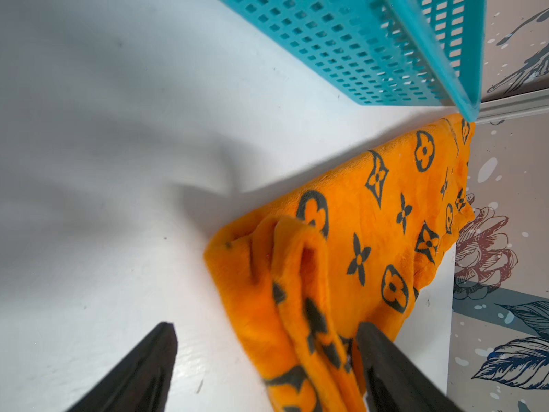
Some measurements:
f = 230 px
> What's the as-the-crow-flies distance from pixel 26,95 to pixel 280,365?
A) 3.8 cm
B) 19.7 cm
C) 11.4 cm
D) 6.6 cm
B
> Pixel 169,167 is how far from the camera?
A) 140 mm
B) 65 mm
A
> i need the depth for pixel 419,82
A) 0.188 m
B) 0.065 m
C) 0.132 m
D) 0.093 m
A
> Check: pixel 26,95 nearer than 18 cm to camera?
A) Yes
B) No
A
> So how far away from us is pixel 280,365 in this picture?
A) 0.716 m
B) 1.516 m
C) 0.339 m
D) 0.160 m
D
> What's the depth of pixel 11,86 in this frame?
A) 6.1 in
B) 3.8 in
B
